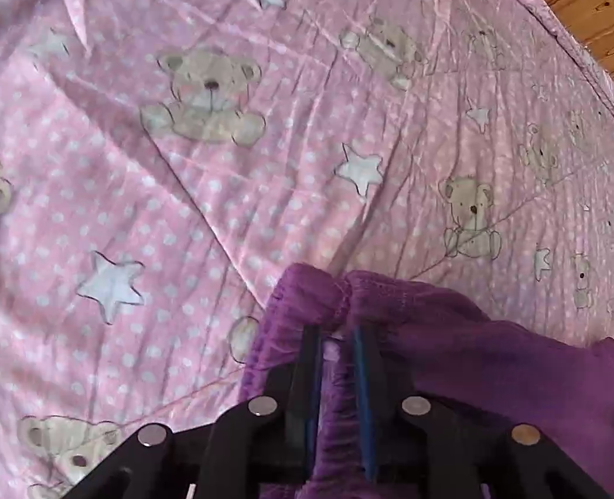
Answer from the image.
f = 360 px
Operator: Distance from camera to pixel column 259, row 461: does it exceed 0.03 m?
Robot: yes
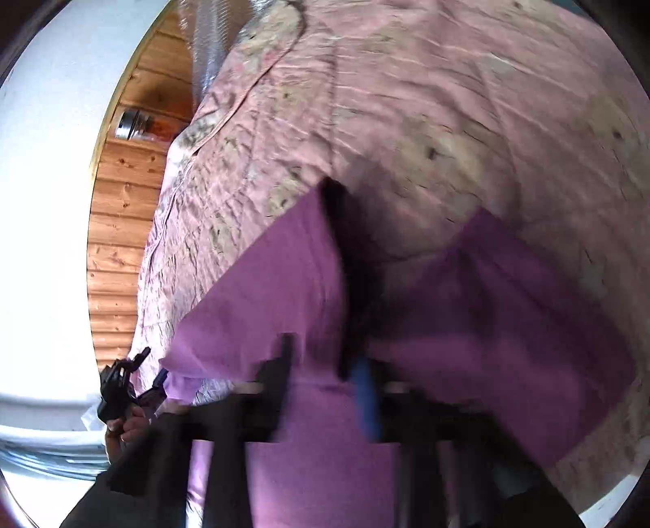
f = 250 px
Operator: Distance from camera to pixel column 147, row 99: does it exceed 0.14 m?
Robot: yes
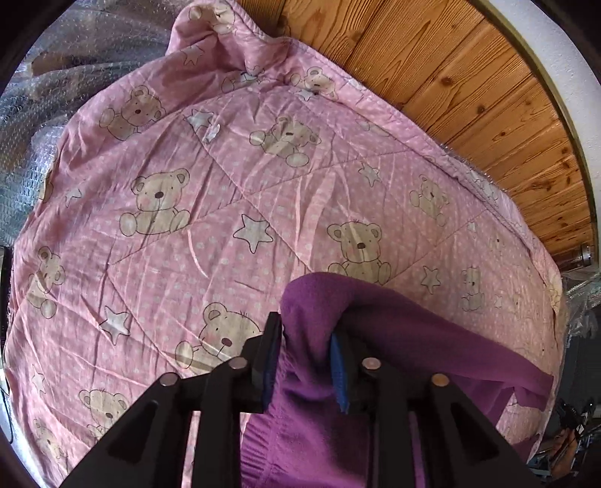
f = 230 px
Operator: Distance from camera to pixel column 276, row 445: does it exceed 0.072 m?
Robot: yes
